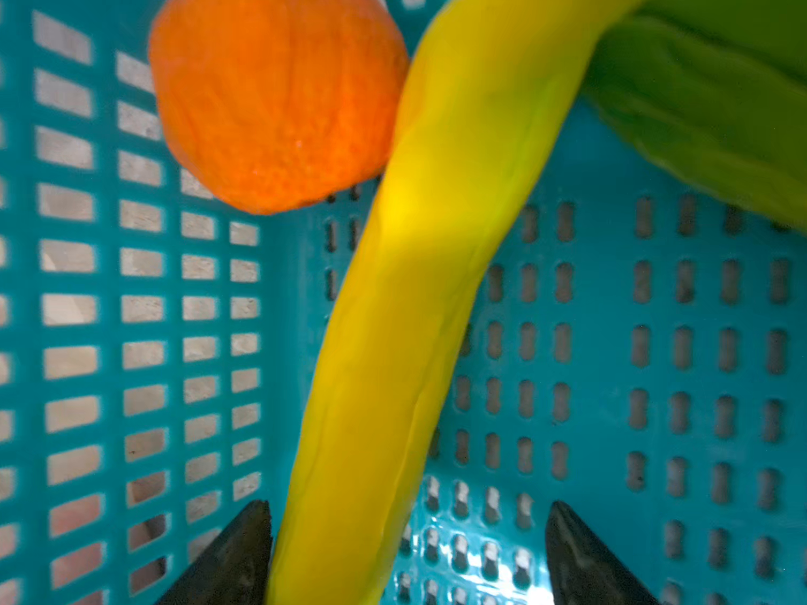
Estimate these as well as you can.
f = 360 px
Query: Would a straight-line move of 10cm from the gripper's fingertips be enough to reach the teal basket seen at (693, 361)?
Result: Yes.
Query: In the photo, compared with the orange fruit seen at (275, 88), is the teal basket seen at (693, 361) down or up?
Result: Down.
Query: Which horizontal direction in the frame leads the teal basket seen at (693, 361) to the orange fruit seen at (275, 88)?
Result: Left.
